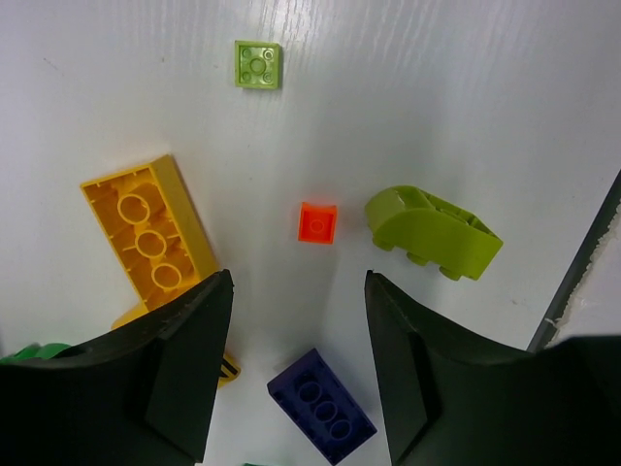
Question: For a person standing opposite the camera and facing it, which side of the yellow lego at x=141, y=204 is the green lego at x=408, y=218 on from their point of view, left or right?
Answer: Left

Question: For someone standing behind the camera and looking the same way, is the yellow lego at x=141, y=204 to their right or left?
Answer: Left

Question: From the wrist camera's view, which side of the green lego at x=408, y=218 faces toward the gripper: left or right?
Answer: Left

